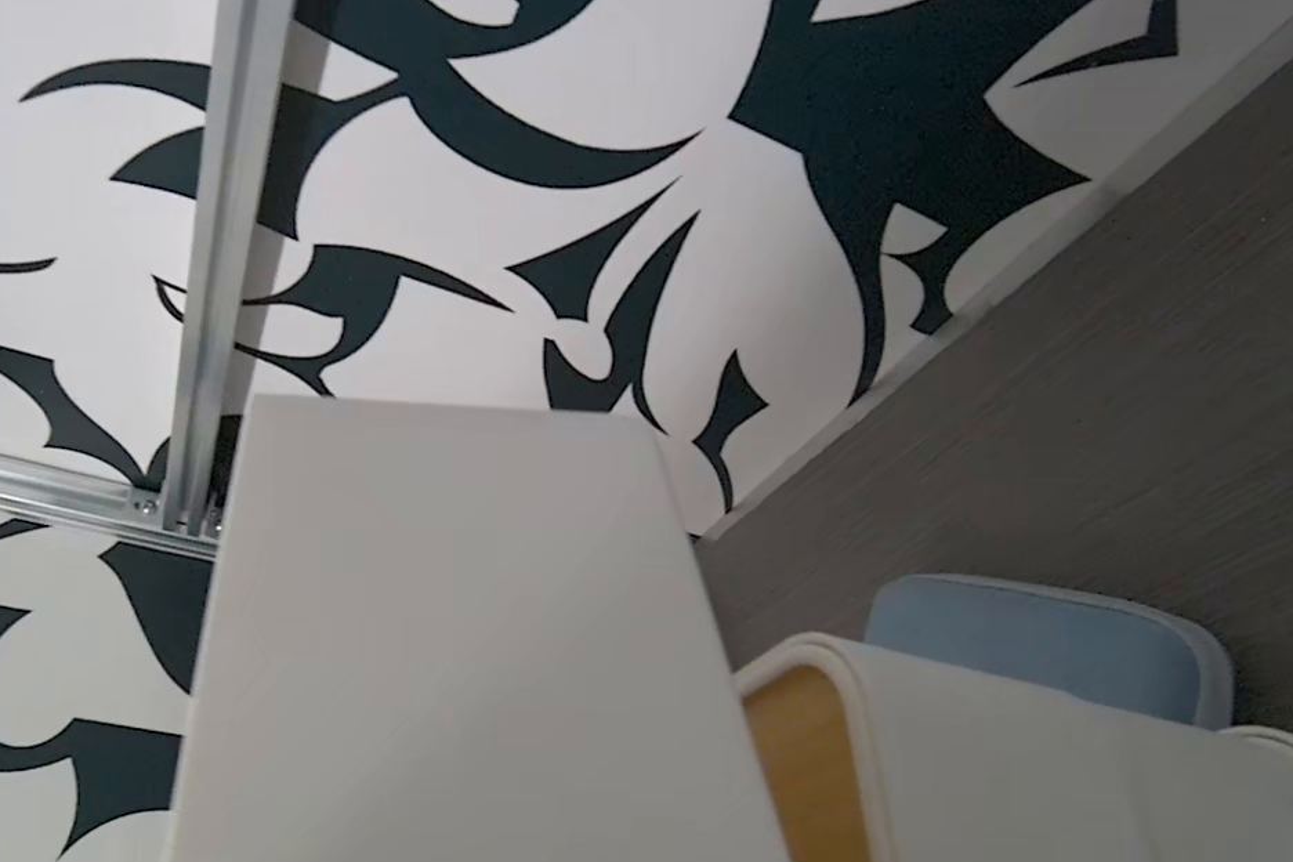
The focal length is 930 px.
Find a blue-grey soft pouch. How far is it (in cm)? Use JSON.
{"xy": [1039, 640], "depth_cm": 39.5}
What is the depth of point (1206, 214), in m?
0.405
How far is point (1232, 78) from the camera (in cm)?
41.4
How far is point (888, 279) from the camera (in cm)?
53.0
